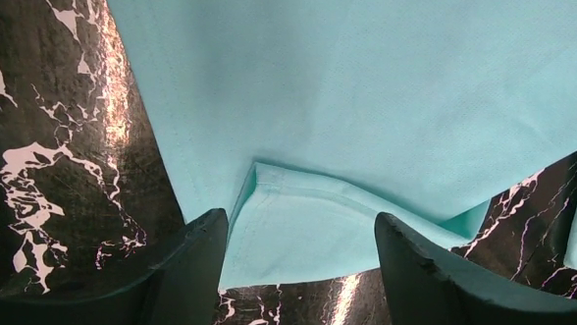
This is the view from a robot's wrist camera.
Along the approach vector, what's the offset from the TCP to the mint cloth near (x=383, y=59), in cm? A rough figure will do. 9 cm in the pointing direction.
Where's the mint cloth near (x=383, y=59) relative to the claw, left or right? Right, as far as I can tell.
